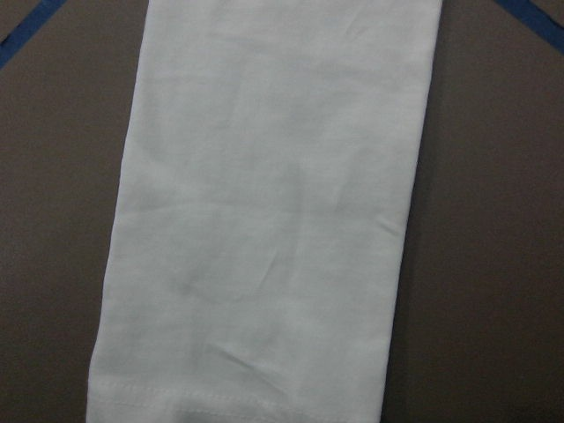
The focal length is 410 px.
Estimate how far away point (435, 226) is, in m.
0.168
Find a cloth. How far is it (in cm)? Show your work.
Position in the image: (278, 109)
Edge pixels: (118, 189), (404, 232)
Apparent span = √((404 - 118)² + (232 - 189)²) = 289 px
True span ≈ 12.2 cm
Depth = focal length · true span / apparent span = 410 · 12.2 / 289 = 17.3 cm
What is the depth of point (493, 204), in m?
0.167
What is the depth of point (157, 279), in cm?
17.2
